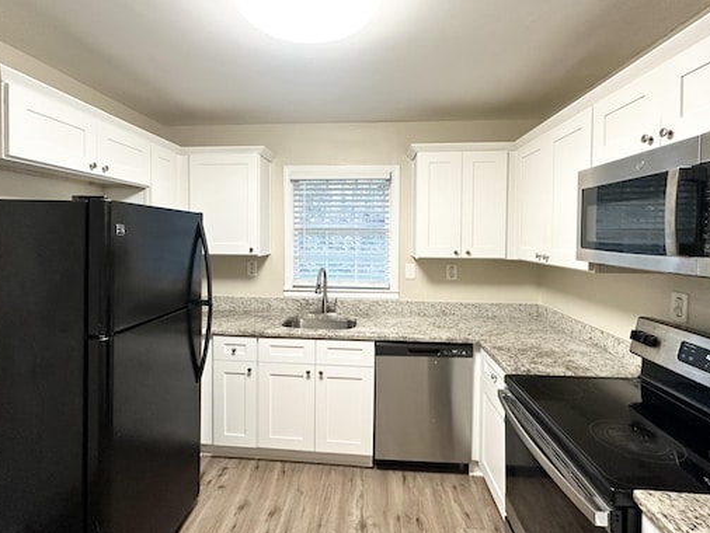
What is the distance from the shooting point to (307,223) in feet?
10.6

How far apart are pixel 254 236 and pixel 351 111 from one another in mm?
1167

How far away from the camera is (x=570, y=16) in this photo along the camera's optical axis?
1602mm

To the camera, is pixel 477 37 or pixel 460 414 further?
pixel 460 414

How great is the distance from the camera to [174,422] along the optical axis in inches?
72.4

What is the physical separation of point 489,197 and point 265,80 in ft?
5.51

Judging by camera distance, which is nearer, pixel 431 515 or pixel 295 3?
pixel 295 3

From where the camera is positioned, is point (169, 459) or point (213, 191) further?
point (213, 191)

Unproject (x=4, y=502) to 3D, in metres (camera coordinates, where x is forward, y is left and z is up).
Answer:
(1.38, 1.25, -0.84)

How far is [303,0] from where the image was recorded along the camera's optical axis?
1223 millimetres

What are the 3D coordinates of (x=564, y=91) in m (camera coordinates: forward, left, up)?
(2.47, -1.32, 1.11)

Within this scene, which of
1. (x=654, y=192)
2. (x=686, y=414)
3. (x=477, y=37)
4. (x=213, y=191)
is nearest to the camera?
(x=654, y=192)

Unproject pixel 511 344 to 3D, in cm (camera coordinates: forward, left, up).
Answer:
(231, -90, -44)

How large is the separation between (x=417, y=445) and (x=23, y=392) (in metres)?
2.08

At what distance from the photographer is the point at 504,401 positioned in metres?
1.70

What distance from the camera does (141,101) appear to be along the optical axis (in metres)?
2.58

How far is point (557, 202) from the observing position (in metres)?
2.11

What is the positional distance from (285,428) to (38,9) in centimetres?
252

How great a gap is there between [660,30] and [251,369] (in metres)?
2.78

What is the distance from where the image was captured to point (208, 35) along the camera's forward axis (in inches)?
66.6

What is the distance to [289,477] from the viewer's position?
248 cm

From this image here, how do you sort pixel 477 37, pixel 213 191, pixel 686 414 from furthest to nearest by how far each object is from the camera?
pixel 213 191 > pixel 477 37 > pixel 686 414

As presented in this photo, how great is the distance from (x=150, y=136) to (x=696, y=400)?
118 inches
